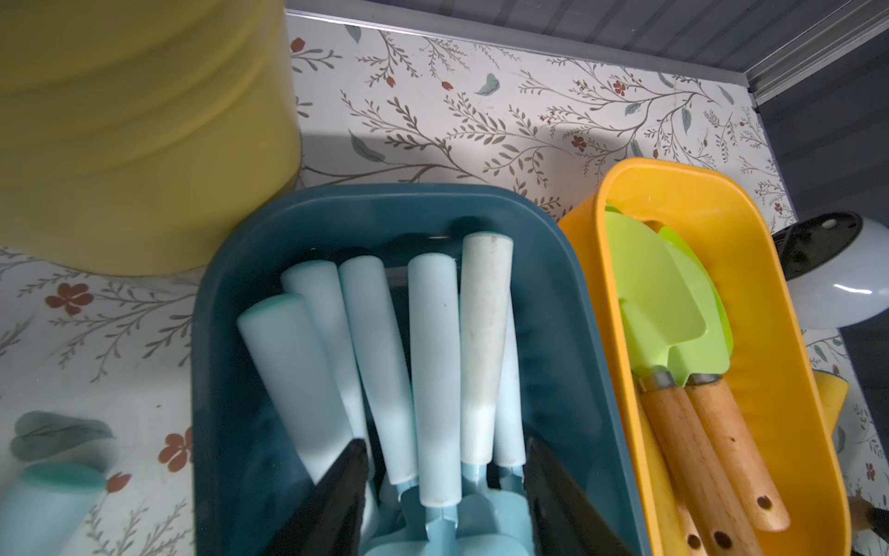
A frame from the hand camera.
In this picture, the blue storage box at column 393, row 221 is left of the gripper or right?
Answer:
left
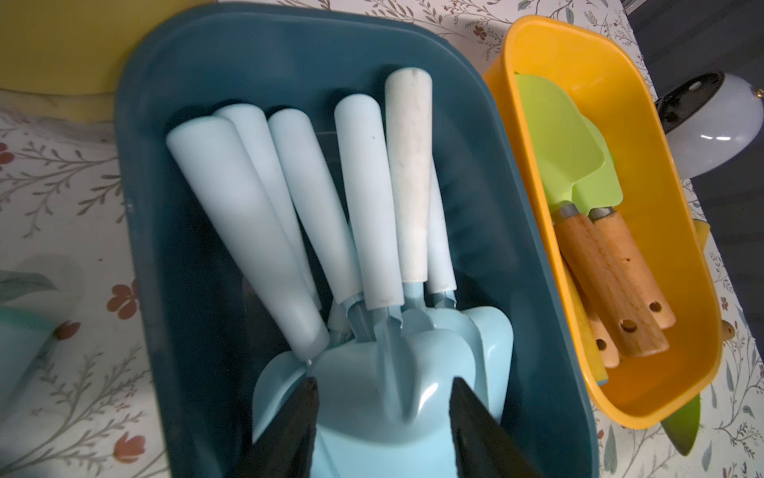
In this picture, the blue storage box at column 269, row 57 is left of the gripper or right?
Answer:
left
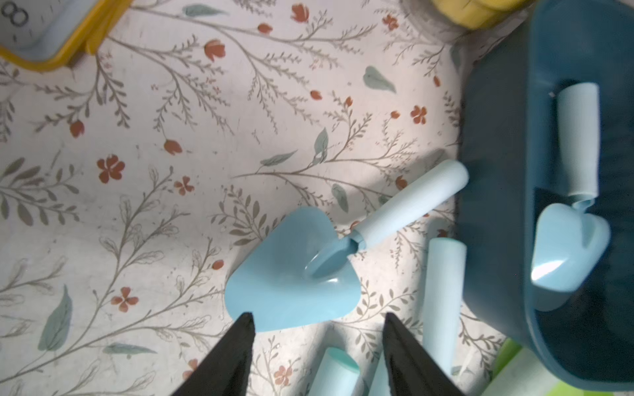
In this picture, the dark teal plastic box at column 573, row 44 is left of the gripper or right?
Answer:
right
